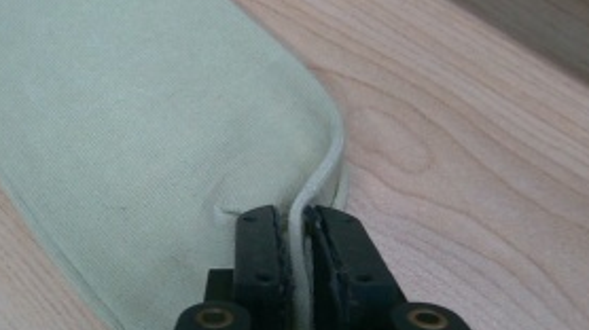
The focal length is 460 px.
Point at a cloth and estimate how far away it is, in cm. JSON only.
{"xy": [151, 119], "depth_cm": 10.7}
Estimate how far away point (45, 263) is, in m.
0.120
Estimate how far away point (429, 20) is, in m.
0.127
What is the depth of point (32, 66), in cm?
13.1
